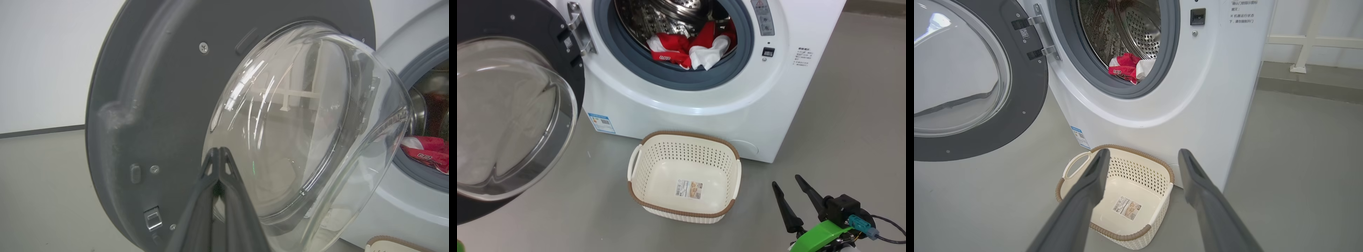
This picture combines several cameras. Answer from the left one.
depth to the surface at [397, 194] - 39.1 cm
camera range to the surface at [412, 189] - 37.4 cm
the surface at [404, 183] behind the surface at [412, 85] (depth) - 8.0 cm
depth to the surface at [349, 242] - 51.6 cm
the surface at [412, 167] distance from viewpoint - 36.5 cm
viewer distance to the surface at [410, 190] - 37.6 cm
